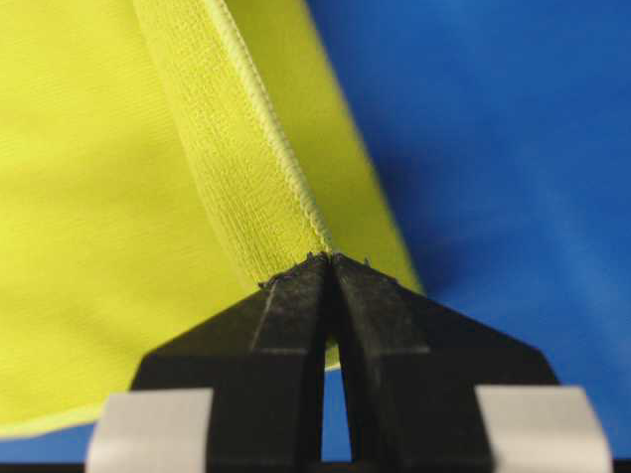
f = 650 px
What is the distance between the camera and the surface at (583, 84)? 25.9 cm.
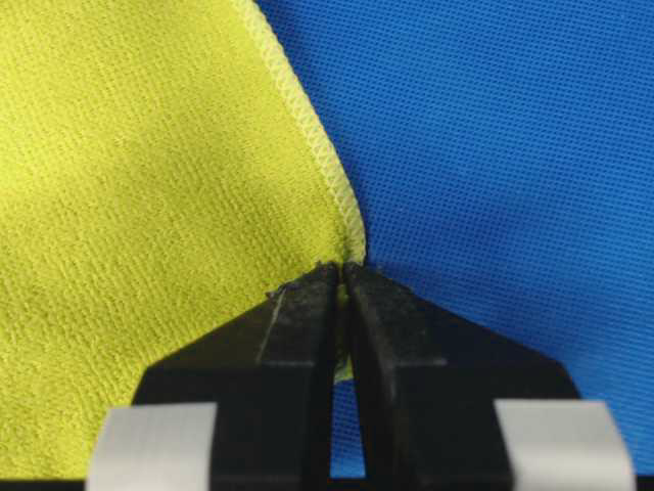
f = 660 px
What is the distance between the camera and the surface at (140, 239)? 16.0 cm.
